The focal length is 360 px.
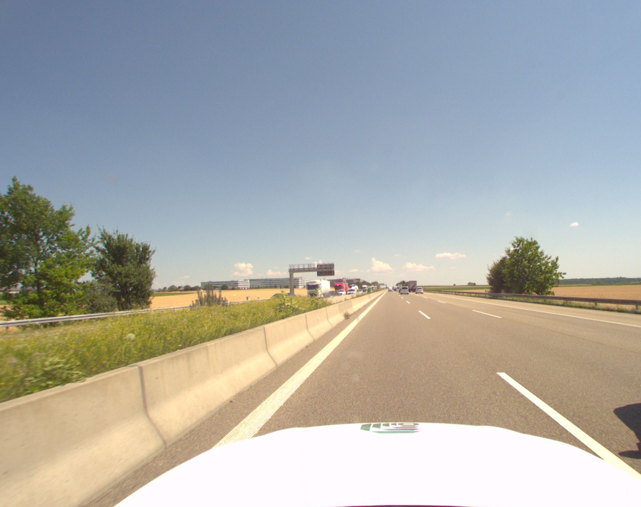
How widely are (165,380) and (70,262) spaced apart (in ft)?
106

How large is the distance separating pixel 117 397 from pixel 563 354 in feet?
26.3

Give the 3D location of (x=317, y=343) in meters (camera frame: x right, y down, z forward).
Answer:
(0.02, 2.51, 10.17)

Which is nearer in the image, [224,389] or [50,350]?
[50,350]

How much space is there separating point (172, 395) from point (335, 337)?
24.4ft

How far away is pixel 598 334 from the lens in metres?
9.60

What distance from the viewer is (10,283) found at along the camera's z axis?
2758cm

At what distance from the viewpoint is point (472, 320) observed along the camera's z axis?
1551 centimetres

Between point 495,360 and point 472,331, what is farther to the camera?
point 472,331

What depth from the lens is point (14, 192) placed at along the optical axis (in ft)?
93.8

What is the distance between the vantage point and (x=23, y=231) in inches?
1219

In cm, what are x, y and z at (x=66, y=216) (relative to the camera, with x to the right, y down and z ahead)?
(-1824, -250, 3111)

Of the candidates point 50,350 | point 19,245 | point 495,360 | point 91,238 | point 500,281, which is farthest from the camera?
point 500,281

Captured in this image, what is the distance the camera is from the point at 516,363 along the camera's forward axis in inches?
251

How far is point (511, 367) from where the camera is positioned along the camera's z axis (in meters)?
6.06

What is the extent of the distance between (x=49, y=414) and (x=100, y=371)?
2.57 ft

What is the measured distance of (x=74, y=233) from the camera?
32.0 m

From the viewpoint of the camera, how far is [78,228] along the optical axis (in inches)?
1257

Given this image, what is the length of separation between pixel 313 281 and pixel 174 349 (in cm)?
7166

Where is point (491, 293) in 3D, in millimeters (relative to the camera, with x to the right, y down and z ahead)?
(23328, 5302, 45039)

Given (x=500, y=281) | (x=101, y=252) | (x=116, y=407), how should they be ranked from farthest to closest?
(x=500, y=281) > (x=101, y=252) > (x=116, y=407)

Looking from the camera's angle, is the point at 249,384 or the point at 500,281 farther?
the point at 500,281

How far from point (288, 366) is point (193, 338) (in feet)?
7.54
